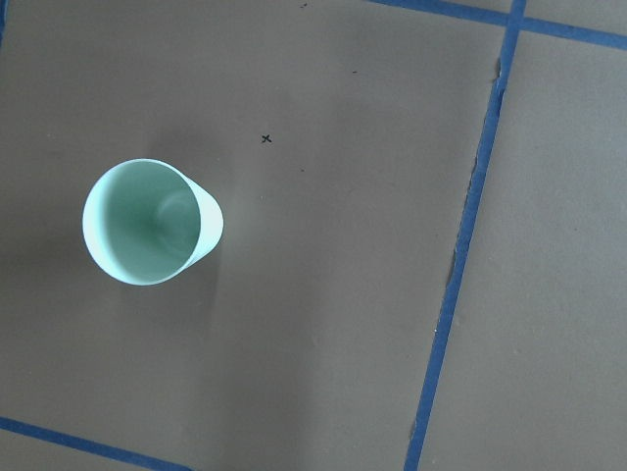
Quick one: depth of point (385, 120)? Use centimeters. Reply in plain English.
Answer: The distance from the camera to point (385, 120) is 34.6 cm.
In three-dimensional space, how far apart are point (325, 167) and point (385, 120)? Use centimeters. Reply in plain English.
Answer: The vector from point (325, 167) to point (385, 120) has a length of 5.8 cm.
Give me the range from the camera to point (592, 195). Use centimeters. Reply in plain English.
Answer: Point (592, 195) lies at roughly 33.7 cm from the camera.
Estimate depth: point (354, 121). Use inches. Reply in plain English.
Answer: Point (354, 121) has a depth from the camera of 13.7 in.
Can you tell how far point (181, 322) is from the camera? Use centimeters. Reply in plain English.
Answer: The distance between the lens and point (181, 322) is 36.0 cm.
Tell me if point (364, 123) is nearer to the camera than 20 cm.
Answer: no
